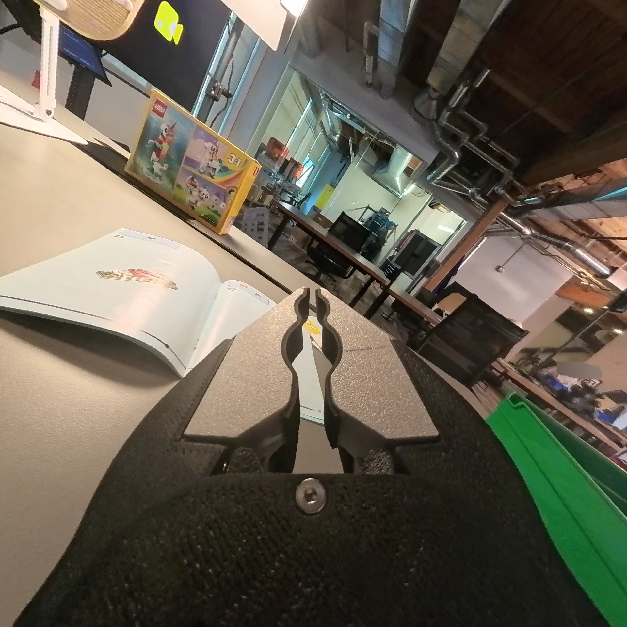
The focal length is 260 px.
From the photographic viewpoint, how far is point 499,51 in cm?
287.4

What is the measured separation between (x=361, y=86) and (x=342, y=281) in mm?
3087

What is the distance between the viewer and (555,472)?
0.645 ft

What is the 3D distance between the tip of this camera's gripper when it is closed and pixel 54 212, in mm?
279

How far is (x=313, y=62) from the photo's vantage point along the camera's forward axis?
4.196 meters

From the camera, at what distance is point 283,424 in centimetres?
7.0

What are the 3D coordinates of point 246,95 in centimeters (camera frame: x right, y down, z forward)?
(-110.6, -361.7, 435.8)

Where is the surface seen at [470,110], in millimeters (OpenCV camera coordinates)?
(2246, -2916, 3773)

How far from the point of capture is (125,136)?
9.975ft

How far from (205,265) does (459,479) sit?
30.3 cm

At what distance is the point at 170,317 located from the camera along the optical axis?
0.658 ft

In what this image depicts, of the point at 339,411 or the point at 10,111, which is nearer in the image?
the point at 339,411

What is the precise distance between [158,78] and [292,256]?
2.667 metres

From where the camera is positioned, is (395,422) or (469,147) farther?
(469,147)

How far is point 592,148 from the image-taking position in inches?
109.70

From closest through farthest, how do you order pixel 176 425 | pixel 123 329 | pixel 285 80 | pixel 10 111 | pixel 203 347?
pixel 176 425, pixel 123 329, pixel 203 347, pixel 10 111, pixel 285 80

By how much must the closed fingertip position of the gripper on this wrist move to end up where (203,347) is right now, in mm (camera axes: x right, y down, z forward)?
(-89, 41, 61)

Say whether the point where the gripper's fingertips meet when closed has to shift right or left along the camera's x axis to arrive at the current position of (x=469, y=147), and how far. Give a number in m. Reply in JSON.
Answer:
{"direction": "right", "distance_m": 2.350}

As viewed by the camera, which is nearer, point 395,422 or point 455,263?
point 395,422

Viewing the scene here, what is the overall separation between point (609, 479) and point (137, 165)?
77.9 cm

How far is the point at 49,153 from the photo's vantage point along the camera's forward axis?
35.3 centimetres

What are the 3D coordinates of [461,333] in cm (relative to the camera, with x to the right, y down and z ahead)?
(105.4, 14.0, 186.8)

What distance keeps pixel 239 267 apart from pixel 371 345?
0.352 meters

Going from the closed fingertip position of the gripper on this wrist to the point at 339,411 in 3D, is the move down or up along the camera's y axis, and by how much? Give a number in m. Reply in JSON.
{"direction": "down", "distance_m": 0.040}

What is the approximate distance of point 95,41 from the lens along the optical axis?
4.115 feet

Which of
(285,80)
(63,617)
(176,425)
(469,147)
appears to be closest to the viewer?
(63,617)

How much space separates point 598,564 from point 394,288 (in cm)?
233.8
